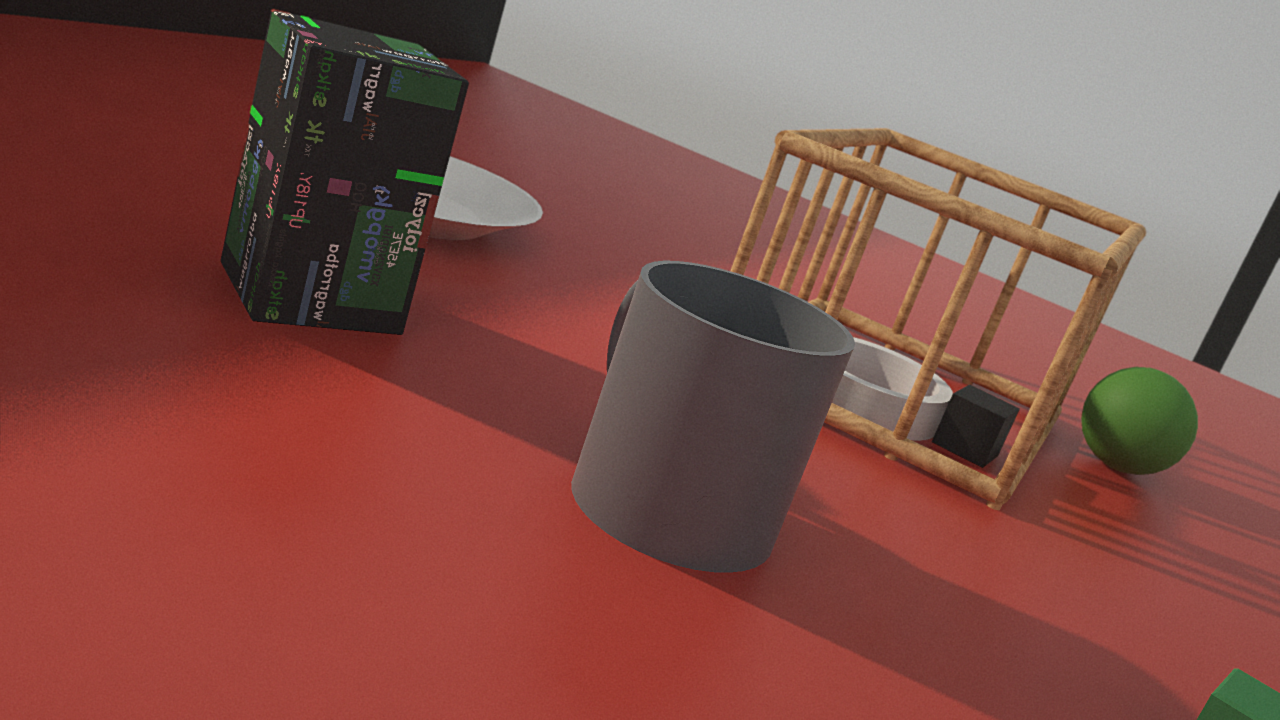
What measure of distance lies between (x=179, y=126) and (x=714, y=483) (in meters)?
0.527

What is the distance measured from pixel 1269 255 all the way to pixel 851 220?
7.251 feet

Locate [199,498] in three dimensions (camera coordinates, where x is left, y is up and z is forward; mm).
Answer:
(147, -46, 399)

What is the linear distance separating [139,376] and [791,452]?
0.832 feet

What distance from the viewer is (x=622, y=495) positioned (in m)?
0.458

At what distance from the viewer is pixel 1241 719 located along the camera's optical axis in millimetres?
420

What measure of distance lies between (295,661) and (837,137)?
473 millimetres

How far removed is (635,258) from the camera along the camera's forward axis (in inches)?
33.52

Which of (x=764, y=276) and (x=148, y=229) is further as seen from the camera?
(x=764, y=276)

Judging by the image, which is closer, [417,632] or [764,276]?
[417,632]

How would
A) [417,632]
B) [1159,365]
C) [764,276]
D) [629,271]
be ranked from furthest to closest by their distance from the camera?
[1159,365], [629,271], [764,276], [417,632]

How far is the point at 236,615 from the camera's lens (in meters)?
0.349

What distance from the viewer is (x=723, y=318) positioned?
20.21 inches

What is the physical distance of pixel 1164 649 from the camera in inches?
20.69

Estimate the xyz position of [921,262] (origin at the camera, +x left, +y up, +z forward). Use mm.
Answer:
(-193, 67, 818)

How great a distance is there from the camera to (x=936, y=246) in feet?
2.669

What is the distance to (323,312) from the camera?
558mm
